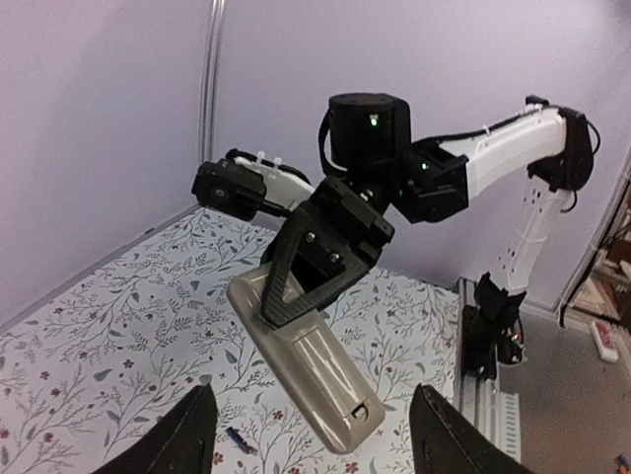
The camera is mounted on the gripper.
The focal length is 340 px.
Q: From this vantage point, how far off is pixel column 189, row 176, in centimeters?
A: 87.9 centimeters
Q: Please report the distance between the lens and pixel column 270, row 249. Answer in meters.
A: 0.251 meters
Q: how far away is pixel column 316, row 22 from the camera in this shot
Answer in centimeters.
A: 65.2 centimeters
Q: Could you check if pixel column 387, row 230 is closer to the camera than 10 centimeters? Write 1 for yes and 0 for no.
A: 0
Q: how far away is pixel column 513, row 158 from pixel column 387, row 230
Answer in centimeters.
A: 21.6 centimeters
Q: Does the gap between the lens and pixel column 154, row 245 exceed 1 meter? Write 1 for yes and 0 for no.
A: 0
